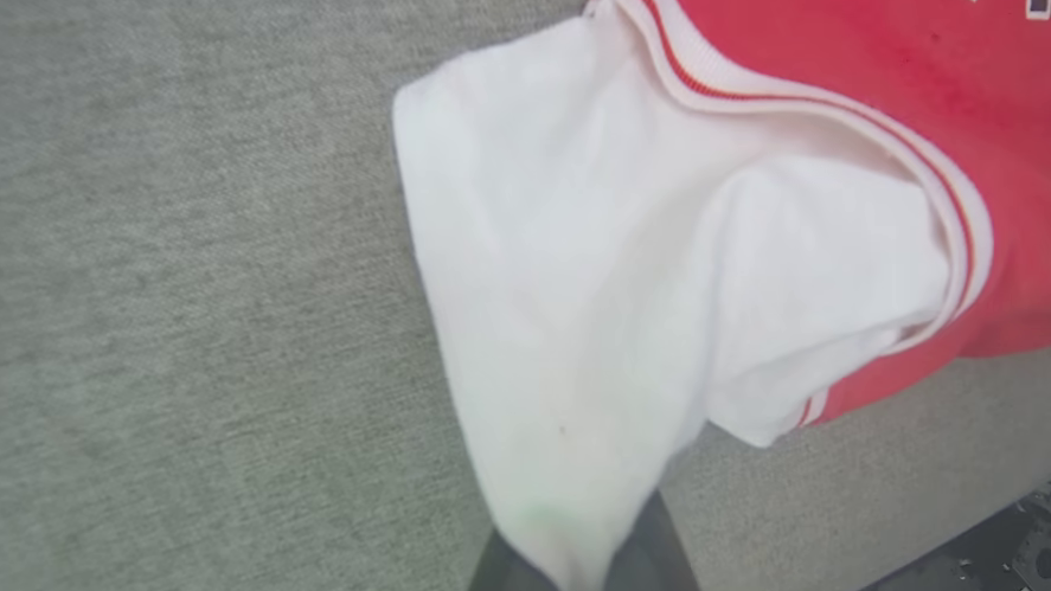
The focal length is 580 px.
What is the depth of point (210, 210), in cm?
11.4
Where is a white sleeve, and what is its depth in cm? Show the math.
Position in the image: (590, 256)
Endpoints: (430, 74), (778, 436)
Size in the image = √((778 - 430)² + (436 - 74)²) = 502 px
Real size ≈ 11.2 cm
Distance = focal length · real size / size in the image = 580 · 11.2 / 502 = 12.9 cm
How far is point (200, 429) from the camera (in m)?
0.116
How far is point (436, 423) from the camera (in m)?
0.130
